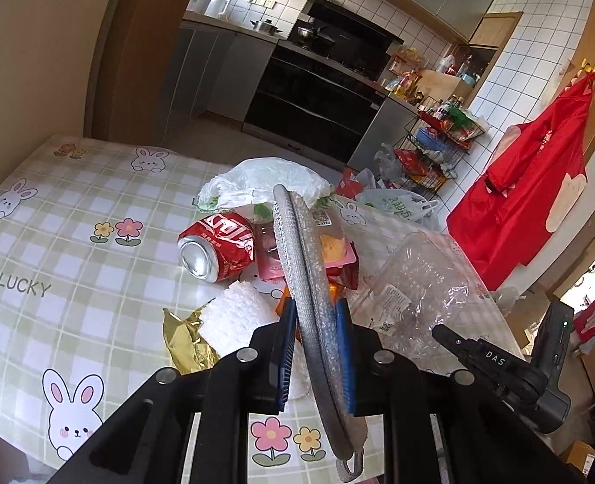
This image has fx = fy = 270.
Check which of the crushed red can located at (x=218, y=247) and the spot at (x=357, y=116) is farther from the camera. the spot at (x=357, y=116)
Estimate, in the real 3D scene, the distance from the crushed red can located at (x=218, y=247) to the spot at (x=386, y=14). about 263.4 cm
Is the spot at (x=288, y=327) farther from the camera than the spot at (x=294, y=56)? no
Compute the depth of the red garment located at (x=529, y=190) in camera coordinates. about 65.7 cm
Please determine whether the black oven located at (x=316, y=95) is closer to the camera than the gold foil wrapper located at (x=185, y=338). no
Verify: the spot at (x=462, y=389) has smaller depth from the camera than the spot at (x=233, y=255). yes
